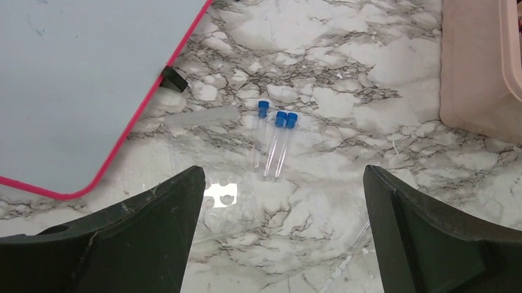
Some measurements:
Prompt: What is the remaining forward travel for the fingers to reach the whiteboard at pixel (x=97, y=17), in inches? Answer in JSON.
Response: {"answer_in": 7.1}

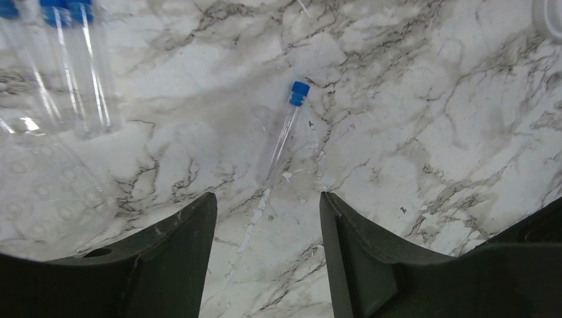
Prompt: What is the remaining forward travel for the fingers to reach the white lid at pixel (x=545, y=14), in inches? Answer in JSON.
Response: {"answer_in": 8.3}

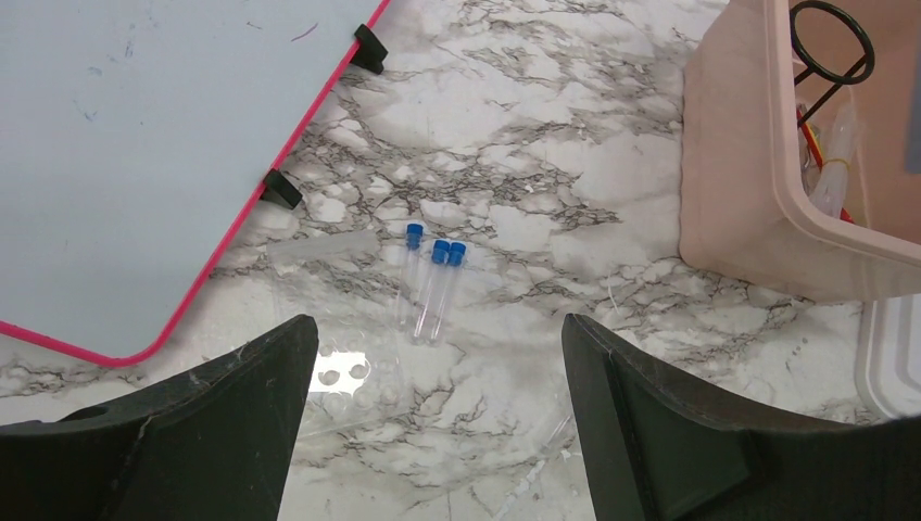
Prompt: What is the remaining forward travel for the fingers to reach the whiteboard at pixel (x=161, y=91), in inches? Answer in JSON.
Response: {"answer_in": 7.2}

